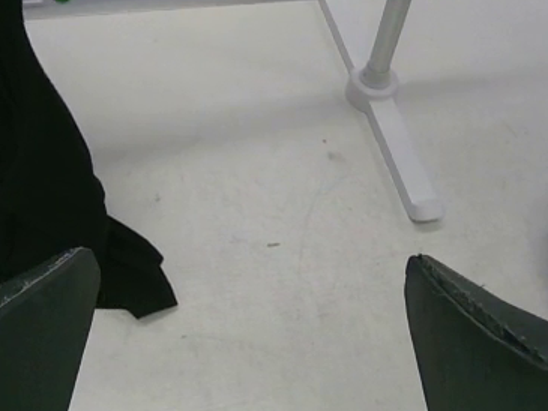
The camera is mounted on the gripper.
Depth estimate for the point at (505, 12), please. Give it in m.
approx. 0.803 m
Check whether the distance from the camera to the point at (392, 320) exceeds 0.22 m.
yep
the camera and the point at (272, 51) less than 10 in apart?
nope
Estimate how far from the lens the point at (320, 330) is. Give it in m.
approx. 0.531 m
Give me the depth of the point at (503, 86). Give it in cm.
approx. 72.3 cm
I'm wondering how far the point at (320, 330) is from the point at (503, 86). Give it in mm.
approx. 402 mm
